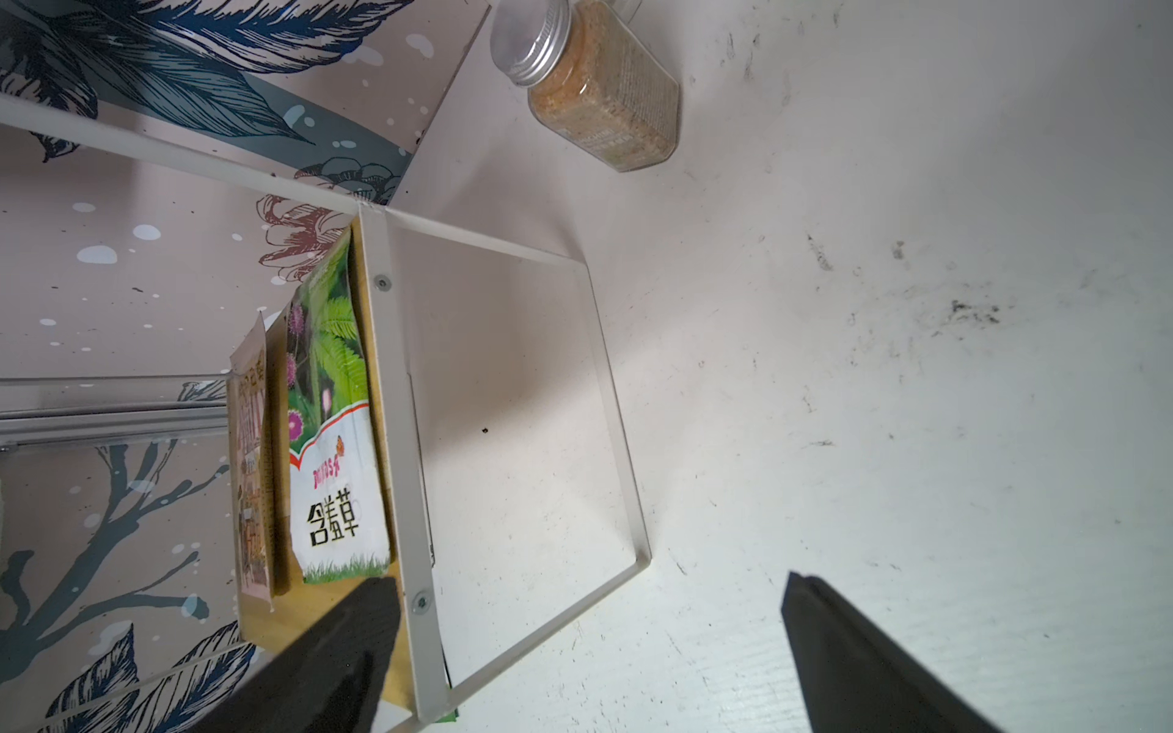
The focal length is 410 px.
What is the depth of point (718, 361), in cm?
24.8
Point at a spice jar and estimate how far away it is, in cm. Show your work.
Location: (605, 95)
Endpoints: (538, 119), (634, 35)
Apparent size = sqrt((634 - 538)^2 + (119 - 35)^2) = 128 px
Physical size ≈ 6.4 cm
Depth = focal length * physical size / apparent size = 410 * 6.4 / 128 = 20.5 cm
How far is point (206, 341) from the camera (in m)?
0.651
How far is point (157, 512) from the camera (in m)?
0.675
